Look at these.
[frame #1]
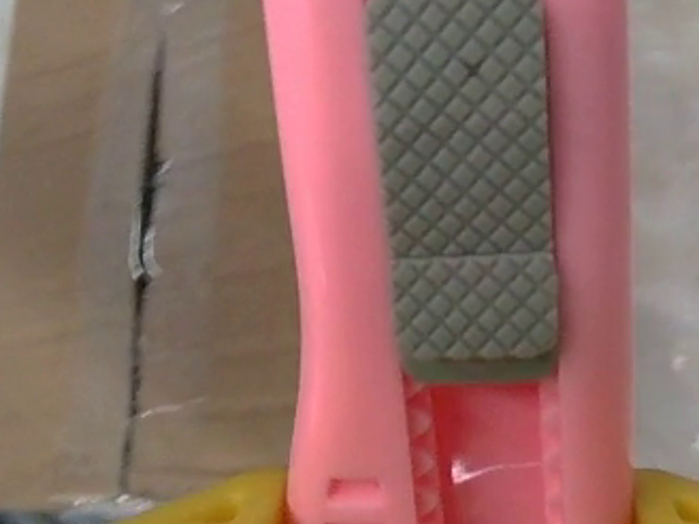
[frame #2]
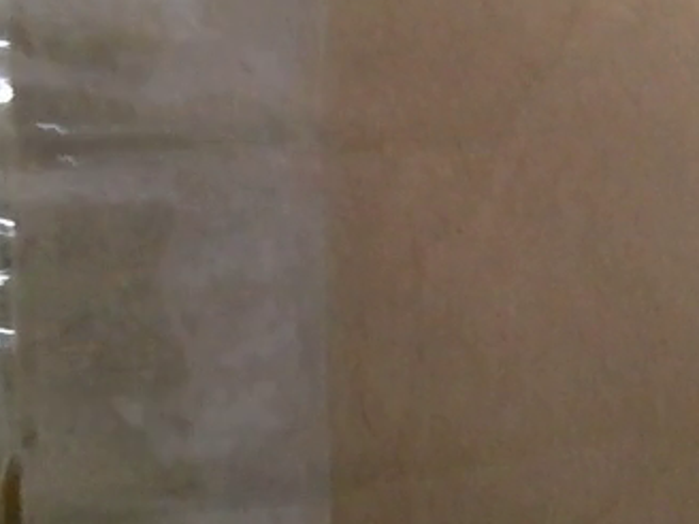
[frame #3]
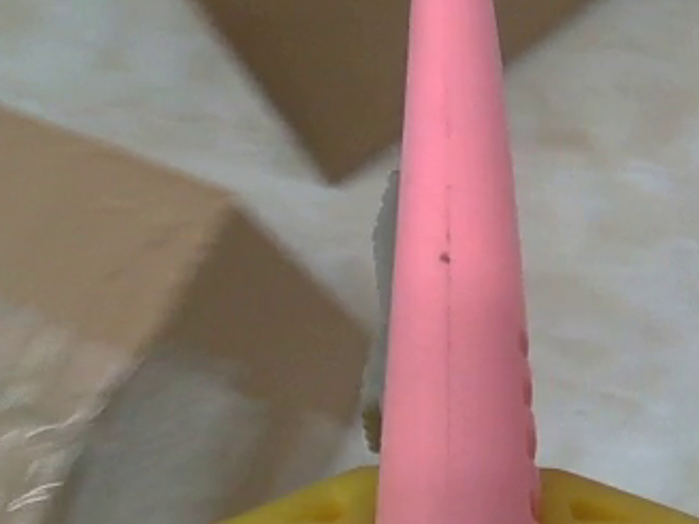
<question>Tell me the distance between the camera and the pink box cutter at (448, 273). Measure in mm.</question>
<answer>About 80 millimetres.</answer>
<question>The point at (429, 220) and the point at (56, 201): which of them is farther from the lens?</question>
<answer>The farther one is the point at (56, 201).</answer>
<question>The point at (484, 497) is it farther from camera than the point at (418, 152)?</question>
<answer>No.</answer>
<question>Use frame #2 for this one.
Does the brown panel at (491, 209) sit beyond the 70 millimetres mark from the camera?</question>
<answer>Yes.</answer>
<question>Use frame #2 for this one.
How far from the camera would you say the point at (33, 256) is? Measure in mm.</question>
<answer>Close to 95 millimetres.</answer>
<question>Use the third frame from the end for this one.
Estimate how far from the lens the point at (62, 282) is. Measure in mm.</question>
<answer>Approximately 240 millimetres.</answer>
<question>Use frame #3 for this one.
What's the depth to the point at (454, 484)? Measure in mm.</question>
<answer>Approximately 68 millimetres.</answer>
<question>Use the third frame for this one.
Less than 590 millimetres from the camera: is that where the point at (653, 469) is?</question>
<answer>Yes.</answer>
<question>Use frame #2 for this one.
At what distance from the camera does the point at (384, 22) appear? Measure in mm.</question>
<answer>Around 102 millimetres.</answer>
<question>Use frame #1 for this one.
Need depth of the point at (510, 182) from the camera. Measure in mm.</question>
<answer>It's about 66 millimetres away.</answer>
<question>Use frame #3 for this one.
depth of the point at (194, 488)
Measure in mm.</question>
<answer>244 millimetres.</answer>
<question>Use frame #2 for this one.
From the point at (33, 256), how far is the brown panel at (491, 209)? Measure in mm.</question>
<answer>Just about 52 millimetres.</answer>
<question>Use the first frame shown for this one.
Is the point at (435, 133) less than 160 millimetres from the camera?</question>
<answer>Yes.</answer>
